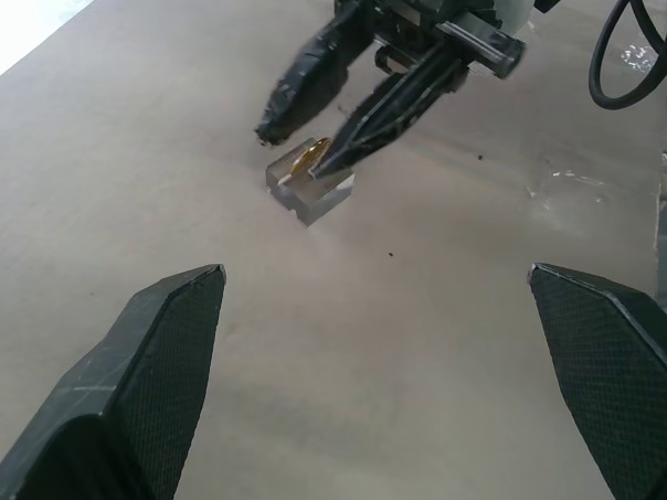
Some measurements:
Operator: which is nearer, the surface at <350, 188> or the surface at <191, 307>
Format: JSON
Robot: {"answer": "surface at <191, 307>"}
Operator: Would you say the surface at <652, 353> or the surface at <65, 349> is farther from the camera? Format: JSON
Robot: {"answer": "surface at <65, 349>"}
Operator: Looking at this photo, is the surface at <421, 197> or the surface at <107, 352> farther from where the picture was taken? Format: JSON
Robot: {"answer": "surface at <421, 197>"}
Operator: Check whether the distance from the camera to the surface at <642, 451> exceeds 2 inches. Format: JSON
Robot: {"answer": true}
